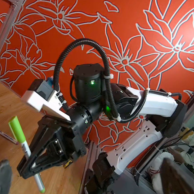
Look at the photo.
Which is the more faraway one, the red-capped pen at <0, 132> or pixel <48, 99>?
Looking at the red-capped pen at <0, 132> and pixel <48, 99>, the one further back is the red-capped pen at <0, 132>.
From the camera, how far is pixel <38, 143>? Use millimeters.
The z-distance from the camera to pixel <38, 143> is 259 mm.
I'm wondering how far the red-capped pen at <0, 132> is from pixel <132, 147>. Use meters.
The red-capped pen at <0, 132> lies at a distance from pixel <132, 147> of about 0.465 m.
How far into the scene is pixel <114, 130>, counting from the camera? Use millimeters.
The camera is separated from pixel <114, 130> by 875 mm.
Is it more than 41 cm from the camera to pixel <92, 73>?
no
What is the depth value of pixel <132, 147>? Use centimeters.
Seen from the camera, pixel <132, 147> lies at a depth of 52.8 cm.
